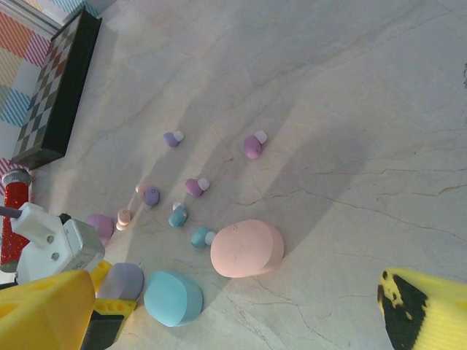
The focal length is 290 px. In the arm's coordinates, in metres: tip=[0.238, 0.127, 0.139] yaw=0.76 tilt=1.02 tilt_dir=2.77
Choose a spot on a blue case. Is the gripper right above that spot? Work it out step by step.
Blue case: at (173, 297)
Where the gripper would land: (347, 293)
Error right in the picture ~ -0.141 m
Error up in the picture ~ 0.000 m
Picture right, in the arm's axes = (cos(yaw), sin(yaw)) = (cos(0.76), sin(0.76)) = (0.725, 0.689)
Picture up, in the arm's axes = (-sin(yaw), cos(yaw)) = (-0.689, 0.725)
Move = error right * picture right + error up * picture up = -0.141 * (0.725, 0.689) + 0.000 * (-0.689, 0.725) = (-0.102, -0.097) m
New position = tip + move = (0.238, 0.127) + (-0.102, -0.097) = (0.136, 0.030) m
Length of the move = sqrt((-0.102)**2 + (-0.097)**2) = 0.141 m
Lined up (within 0.02 m)? 0.141 >= 0.02, so no
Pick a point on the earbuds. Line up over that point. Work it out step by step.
Earbuds: at (196, 187)
Where the gripper would land: (347, 293)
Error right in the picture ~ -0.127 m
Error up in the picture ~ 0.103 m
Picture right, in the arm's axes = (cos(yaw), sin(yaw)) = (cos(0.76), sin(0.76)) = (0.725, 0.689)
Picture up, in the arm's axes = (-sin(yaw), cos(yaw)) = (-0.689, 0.725)
Move = error right * picture right + error up * picture up = -0.127 * (0.725, 0.689) + 0.103 * (-0.689, 0.725) = (-0.163, -0.013) m
New position = tip + move = (0.238, 0.127) + (-0.163, -0.013) = (0.075, 0.114) m
Length of the move = sqrt((-0.163)**2 + (-0.013)**2) = 0.164 m
Lined up before moving (within 0.02 m)? 0.164 >= 0.02, so no
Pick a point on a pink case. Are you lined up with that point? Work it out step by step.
Pink case: at (246, 248)
Where the gripper would land: (347, 293)
Error right in the picture ~ -0.061 m
Error up in the picture ~ 0.033 m
Picture right, in the arm's axes = (cos(yaw), sin(yaw)) = (cos(0.76), sin(0.76)) = (0.725, 0.689)
Picture up, in the arm's axes = (-sin(yaw), cos(yaw)) = (-0.689, 0.725)
Move = error right * picture right + error up * picture up = -0.061 * (0.725, 0.689) + 0.033 * (-0.689, 0.725) = (-0.067, -0.018) m
New position = tip + move = (0.238, 0.127) + (-0.067, -0.018) = (0.171, 0.109) m
Length of the move = sqrt((-0.067)**2 + (-0.018)**2) = 0.069 m
Lined up (within 0.02 m)? 0.069 >= 0.02, so no
